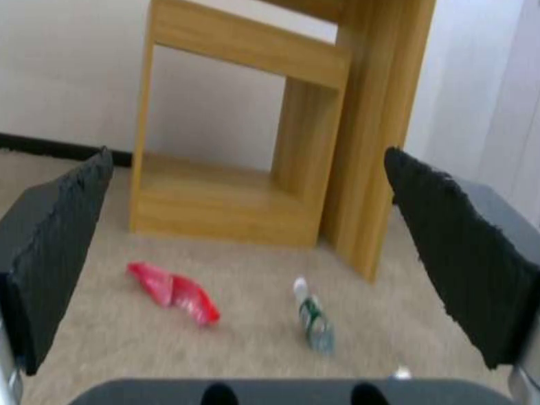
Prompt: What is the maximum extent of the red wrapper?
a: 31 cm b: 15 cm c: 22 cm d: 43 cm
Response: c

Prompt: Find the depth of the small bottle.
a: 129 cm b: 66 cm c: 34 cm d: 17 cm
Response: b

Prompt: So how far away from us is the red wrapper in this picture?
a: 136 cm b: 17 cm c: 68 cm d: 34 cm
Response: c

